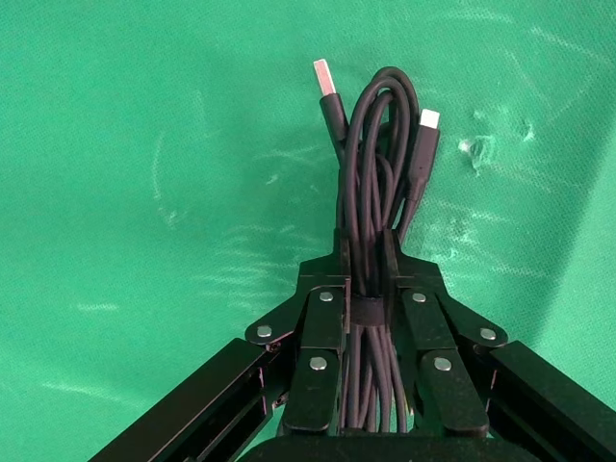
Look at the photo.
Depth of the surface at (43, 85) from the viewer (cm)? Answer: ~18.6 centimetres
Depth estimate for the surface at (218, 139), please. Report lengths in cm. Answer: ~17.9 centimetres
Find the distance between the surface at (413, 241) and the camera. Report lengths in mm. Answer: ~174 millimetres
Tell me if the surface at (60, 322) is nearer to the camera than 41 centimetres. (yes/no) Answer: Yes
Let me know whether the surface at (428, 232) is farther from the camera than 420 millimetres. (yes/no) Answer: No
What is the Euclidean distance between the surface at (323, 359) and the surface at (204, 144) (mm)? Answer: ~117 millimetres
